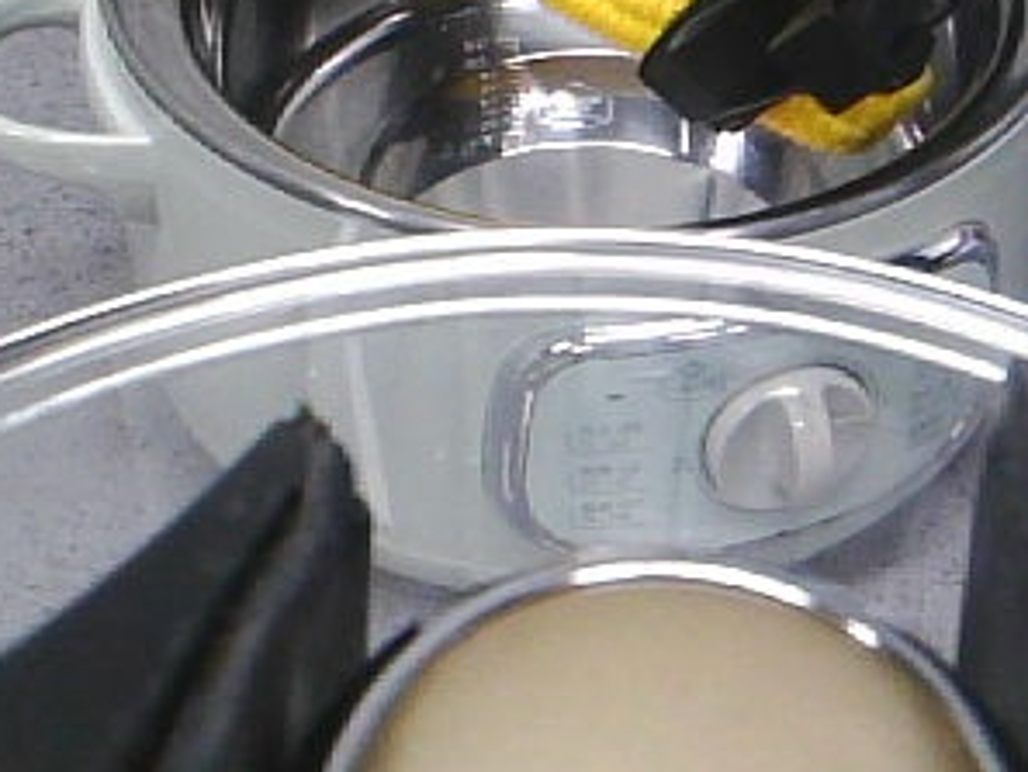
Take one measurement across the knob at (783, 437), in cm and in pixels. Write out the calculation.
Physical span ≈ 3.5 cm
Endpoints: (704, 437), (870, 437)
Span in the image = 870 - 704 = 166 px
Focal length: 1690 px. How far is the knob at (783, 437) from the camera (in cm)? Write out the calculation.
Distance from the camera = focal length * physical span / span in the image = 1690 * 3.5 / 166 = 35.6 cm
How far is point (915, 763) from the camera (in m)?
0.10
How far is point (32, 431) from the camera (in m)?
0.18
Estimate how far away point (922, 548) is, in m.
0.43
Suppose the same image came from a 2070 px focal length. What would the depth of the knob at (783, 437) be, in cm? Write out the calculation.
Distance from the camera = focal length * physical span / span in the image = 2070 * 3.5 / 166 = 43.6 cm
